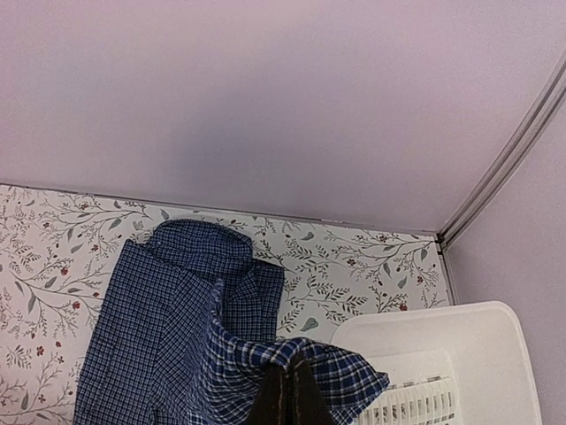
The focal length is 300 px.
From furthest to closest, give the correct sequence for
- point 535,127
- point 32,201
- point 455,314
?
point 32,201
point 535,127
point 455,314

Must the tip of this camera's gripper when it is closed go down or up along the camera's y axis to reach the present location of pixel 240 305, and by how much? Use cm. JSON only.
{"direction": "down", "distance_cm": 8.7}

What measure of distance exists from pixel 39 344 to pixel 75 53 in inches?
17.87

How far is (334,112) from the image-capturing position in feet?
1.33

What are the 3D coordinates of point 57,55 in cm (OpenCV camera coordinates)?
(-33.7, -23.0, 31.6)

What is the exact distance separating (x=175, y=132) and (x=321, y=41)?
0.836 ft

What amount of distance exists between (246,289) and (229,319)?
53mm

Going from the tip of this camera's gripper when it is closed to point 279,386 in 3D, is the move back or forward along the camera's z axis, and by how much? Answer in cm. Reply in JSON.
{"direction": "back", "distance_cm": 2.2}

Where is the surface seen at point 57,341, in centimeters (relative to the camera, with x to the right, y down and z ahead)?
(-36.2, 20.8, 35.6)

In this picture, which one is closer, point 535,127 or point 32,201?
point 535,127

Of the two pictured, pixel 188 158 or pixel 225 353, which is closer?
pixel 225 353

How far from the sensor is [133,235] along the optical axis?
1.640ft

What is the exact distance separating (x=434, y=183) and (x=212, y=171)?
396mm

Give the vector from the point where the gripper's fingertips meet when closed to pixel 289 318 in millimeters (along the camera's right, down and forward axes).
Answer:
(6, 116, 359)

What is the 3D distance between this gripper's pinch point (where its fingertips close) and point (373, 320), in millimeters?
229

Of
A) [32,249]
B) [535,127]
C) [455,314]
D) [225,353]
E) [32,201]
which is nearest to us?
[225,353]

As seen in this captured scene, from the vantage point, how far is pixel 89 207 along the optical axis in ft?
1.71

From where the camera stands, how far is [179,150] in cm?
46.3

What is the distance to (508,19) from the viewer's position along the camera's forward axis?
0.26m

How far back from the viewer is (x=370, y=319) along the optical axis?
0.29 m

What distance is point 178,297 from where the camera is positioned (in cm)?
42.7

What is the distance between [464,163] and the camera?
46.2 cm

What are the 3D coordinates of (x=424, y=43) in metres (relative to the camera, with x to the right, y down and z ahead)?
(0.178, -0.212, 0.315)

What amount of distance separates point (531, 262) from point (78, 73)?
0.77 metres

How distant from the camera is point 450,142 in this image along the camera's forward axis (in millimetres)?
431

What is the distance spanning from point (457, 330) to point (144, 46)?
57.6 centimetres

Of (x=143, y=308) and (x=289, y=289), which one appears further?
(x=289, y=289)
